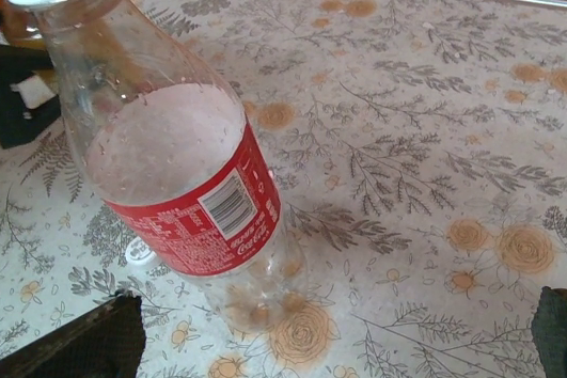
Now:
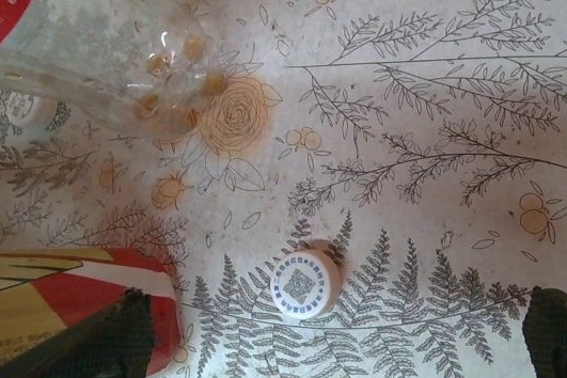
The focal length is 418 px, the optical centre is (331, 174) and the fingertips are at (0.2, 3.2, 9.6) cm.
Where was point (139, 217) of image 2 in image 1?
out of view
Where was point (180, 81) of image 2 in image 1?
[270, 289]
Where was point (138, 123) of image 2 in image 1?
[223, 305]
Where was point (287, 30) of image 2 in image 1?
[360, 287]
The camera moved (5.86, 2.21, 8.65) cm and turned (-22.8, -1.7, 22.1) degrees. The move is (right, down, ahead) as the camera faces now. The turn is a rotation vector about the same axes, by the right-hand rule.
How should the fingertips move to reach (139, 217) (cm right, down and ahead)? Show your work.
Same point in image 1: out of view, so can't triangulate
Depth by eye ≈ 22.9 cm
Right of the camera = (x − centre x) × depth ÷ focal length = (139 − 331) × 22.9 ÷ 418 = -10.5 cm
Down from the camera = (y − centre y) × depth ÷ focal length = (217 − 174) × 22.9 ÷ 418 = 2.4 cm
From the fingertips = (right, down, depth) − fingertips = (-10.5, 2.4, 22.9) − (0.2, 3.2, 9.6) = (-10.7, -0.8, 13.3) cm
Between the fingers? no
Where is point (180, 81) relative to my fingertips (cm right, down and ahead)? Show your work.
Same point in image 1: (270, 289)
Lens distortion: small
Corrected for the turn = (270, 289) rotated by (22.8, 1.7, -22.1) degrees = (299, 135)
Shift in x = 299 − 180 = 119 px
Pixels from centre = 299 − 331 = -32 px
Depth = (focal length × move right − pixels from centre × move ahead) ÷ shift = (418 × 5.86 − (-32) × 8.65) ÷ 119 = (2449.48 − (-276.8)) ÷ 119 = 2726.28 ÷ 119 = 22.9 cm
Right of the camera = (x − centre x) × depth ÷ focal length = (180 − 331) × 22.9 ÷ 418 = -8.3 cm
Down from the camera = (y − centre y) × depth ÷ focal length = (81 − 174) × 22.9 ÷ 418 = -5.1 cm
From the fingertips = (right, down, depth) − fingertips = (-8.3, -5.1, 22.9) − (0.2, 3.2, 9.6) = (-8.5, -8.3, 13.3) cm
Between the fingers? no
